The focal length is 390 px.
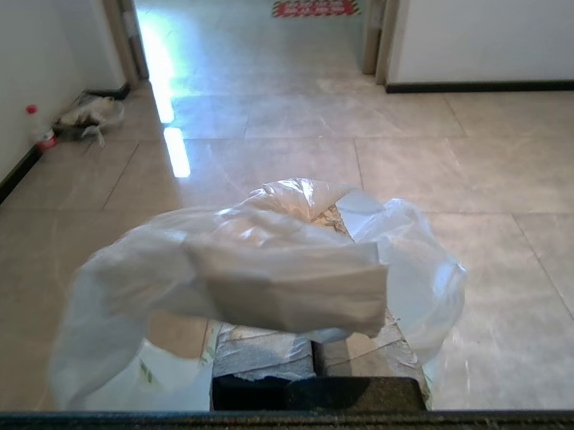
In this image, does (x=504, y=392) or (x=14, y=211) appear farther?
(x=14, y=211)

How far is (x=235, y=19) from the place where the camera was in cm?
265.7

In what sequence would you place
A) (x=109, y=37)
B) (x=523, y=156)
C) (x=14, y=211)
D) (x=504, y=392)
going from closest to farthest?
(x=504, y=392), (x=14, y=211), (x=523, y=156), (x=109, y=37)

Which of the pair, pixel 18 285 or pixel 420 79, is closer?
pixel 18 285

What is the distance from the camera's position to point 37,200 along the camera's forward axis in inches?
48.44

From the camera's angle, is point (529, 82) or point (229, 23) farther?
point (229, 23)

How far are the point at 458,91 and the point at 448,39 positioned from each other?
0.23 metres

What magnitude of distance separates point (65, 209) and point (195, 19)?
2.02m

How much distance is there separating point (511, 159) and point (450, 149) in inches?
7.64

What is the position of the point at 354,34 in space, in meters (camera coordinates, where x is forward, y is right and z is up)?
(2.350, 0.400, 1.088)

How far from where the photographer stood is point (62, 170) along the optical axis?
135.5cm

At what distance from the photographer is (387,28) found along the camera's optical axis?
1.65m

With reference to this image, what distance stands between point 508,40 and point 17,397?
1.99m

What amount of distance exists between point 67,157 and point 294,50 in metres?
1.36

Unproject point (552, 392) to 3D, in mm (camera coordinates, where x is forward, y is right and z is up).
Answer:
(776, 515, -346)

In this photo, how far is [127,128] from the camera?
1566mm

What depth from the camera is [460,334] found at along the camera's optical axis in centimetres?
86.4

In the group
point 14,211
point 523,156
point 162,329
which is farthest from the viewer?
point 523,156

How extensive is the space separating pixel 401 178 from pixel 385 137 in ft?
0.82

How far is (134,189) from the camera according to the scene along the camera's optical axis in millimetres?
1263

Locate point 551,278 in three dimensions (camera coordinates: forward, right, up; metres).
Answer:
(0.983, 0.648, -0.156)

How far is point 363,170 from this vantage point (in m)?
1.31

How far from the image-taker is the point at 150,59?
2139 millimetres
